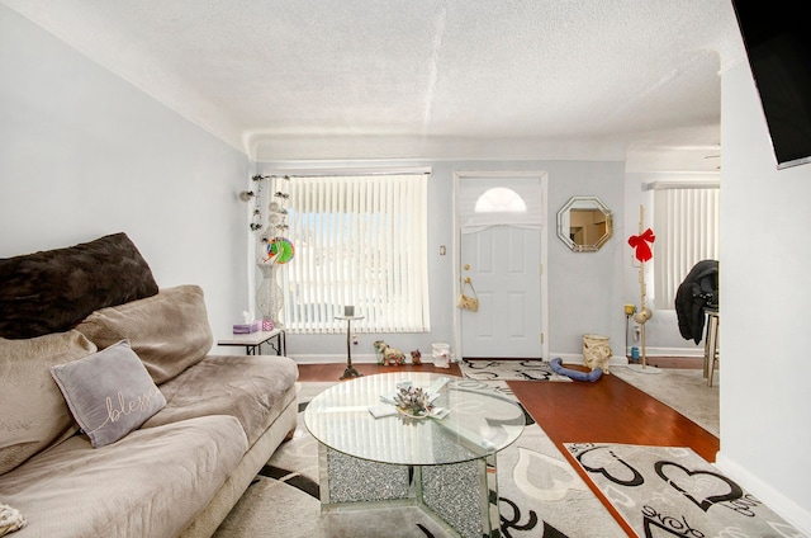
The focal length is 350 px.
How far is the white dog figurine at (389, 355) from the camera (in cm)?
390.8
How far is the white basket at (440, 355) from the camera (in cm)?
384.6
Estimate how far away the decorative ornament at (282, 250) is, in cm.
369.3
